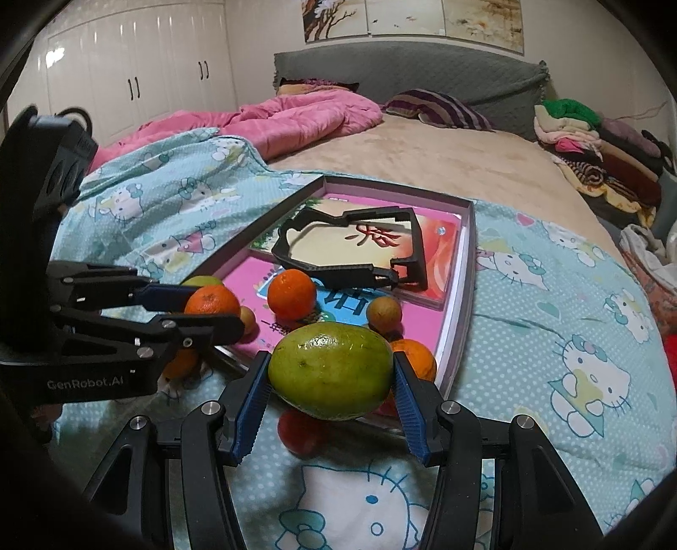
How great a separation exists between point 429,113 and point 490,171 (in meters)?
0.838

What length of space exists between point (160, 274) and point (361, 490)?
1.007 ft

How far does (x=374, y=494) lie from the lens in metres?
0.111

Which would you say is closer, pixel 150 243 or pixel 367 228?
pixel 367 228

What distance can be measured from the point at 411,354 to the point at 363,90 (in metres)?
2.096

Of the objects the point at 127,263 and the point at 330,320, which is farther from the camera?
the point at 127,263

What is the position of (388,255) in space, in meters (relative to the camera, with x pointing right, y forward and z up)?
(0.054, 0.251, 0.034)

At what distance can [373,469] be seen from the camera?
4.88 inches

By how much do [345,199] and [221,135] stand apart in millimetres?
414

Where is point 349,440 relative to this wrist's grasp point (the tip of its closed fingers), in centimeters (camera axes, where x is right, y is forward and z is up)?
(0.8, 1.1, -5.6)

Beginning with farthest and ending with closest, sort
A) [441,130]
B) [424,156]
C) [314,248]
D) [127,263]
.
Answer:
1. [441,130]
2. [424,156]
3. [127,263]
4. [314,248]

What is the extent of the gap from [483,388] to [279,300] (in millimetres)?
162

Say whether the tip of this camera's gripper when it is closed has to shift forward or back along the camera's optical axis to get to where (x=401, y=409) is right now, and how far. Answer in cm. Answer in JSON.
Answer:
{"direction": "back", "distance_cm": 3.8}

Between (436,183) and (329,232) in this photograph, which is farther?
(436,183)

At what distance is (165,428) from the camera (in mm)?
67

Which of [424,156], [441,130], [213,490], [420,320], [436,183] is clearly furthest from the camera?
[441,130]

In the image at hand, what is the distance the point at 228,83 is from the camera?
6.677ft

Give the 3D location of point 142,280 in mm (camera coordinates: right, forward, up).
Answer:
(-126, 138, 6)

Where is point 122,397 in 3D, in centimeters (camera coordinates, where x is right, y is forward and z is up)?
(-8.0, 6.8, -4.1)

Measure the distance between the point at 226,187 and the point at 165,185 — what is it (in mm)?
127

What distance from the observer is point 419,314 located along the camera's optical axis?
0.678 feet

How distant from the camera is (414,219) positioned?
0.253 metres

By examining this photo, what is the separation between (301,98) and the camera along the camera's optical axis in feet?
3.688

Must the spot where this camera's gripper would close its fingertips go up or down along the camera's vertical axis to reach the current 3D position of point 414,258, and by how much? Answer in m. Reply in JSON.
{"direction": "up", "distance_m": 0.061}

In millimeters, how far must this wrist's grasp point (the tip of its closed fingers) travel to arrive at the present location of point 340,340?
34

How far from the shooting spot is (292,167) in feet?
1.717

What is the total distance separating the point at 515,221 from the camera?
1.026 feet
